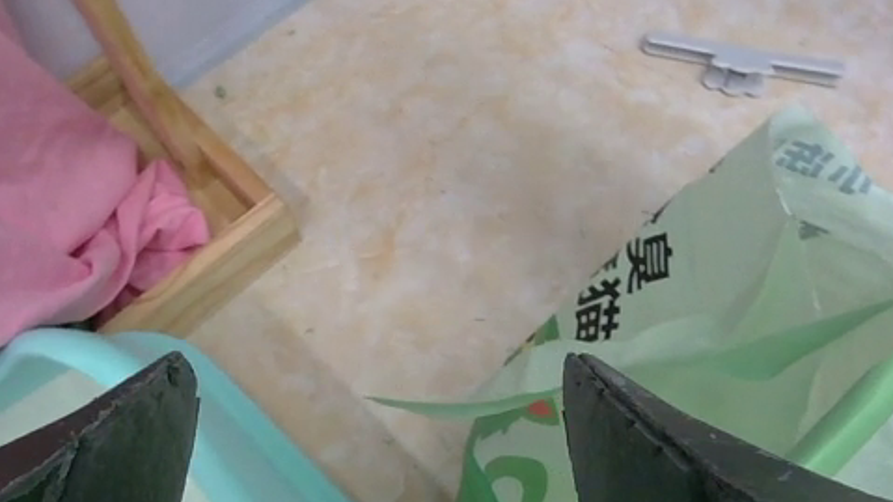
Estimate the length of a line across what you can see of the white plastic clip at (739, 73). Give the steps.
Real size ≈ 3.8 cm
Edge pixels: (736, 96), (744, 48)
Apparent size = √((744 - 736)² + (96 - 48)²) = 49 px
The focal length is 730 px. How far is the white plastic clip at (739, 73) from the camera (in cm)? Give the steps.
Distance = focal length · real size / apparent size = 730 · 3.8 / 49 = 56.6 cm
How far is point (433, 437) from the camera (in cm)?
48.1
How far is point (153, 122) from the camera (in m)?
0.528
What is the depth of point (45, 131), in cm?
48.1
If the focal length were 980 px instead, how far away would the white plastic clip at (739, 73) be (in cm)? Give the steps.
Distance = focal length · real size / apparent size = 980 · 3.8 / 49 = 76.0 cm
